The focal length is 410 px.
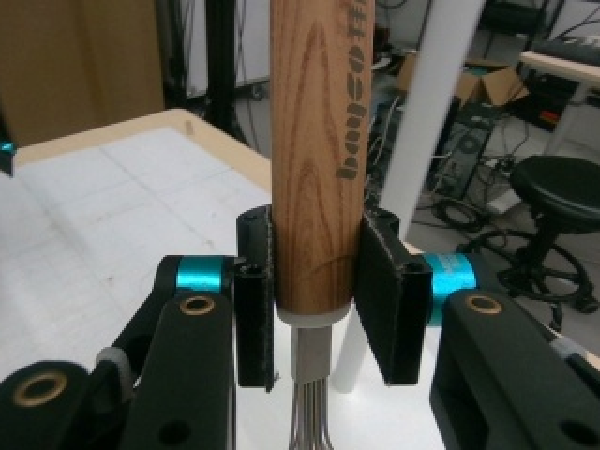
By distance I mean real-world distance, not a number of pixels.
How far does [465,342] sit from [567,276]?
1.524m

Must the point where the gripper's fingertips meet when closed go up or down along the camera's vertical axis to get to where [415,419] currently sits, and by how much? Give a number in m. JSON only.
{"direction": "down", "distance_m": 0.143}

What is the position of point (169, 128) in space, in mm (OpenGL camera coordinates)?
(-234, 173, -714)

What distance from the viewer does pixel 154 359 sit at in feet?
0.183

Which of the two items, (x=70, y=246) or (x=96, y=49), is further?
(x=96, y=49)

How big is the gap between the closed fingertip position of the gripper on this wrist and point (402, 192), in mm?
118

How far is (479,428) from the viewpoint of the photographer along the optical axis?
0.067 metres

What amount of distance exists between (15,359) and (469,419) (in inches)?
15.46

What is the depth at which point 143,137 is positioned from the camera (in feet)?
2.218

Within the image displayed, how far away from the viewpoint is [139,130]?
0.729 metres

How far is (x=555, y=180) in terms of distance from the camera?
3.691 feet

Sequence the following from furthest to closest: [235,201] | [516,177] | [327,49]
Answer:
1. [516,177]
2. [235,201]
3. [327,49]

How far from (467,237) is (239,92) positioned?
1.561 m

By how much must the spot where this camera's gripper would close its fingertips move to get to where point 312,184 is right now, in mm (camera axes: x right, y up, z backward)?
(2, 18, 19)

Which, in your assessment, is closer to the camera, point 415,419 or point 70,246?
point 415,419

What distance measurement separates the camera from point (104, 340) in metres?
0.359

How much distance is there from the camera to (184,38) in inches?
53.27

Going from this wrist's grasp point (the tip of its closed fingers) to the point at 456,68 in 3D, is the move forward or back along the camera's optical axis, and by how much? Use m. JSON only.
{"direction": "forward", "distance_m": 0.064}

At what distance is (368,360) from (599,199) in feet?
3.238

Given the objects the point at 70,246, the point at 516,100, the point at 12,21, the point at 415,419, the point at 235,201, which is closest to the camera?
the point at 415,419

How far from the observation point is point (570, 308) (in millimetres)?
1409

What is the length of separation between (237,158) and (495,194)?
5.077ft

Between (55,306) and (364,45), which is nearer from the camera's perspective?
(364,45)

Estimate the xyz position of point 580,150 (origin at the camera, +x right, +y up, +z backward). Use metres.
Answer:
(1.200, 0.319, -1.832)

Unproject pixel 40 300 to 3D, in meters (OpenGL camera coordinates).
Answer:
(-0.260, -0.076, -0.387)

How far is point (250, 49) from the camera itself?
2.390m

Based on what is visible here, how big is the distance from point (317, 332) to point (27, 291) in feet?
1.322
